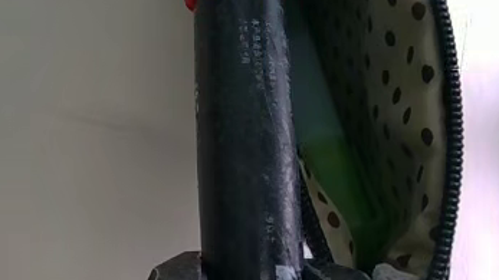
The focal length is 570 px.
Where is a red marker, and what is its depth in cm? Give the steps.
Pixel: (242, 154)
Edge pixels: (199, 201), (299, 196)
Apparent size = √((299 − 199)² + (201 − 196)²) = 100 px
Physical size ≈ 1.7 cm
Depth = focal length × physical size ÷ apparent size = 570 × 1.7 ÷ 100 = 9.7 cm
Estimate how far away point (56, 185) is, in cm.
15.2
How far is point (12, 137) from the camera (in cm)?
14.8
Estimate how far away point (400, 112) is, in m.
0.14
